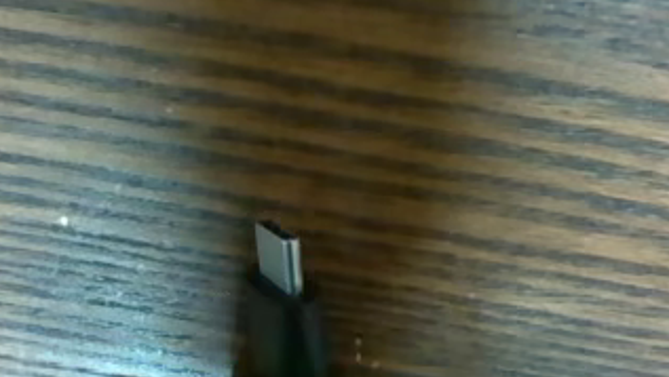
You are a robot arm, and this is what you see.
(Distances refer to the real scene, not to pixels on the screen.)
From point [41, 121] to point [366, 205] it is 4 centimetres.
The camera depth at point [475, 304] is 9 centimetres.
The photo places point [41, 121] at a depth of 8 centimetres.
The z-distance from the camera to point [558, 116] is 8 centimetres.
The direct distance between point [558, 116] and point [250, 333] works out to 5 centimetres.
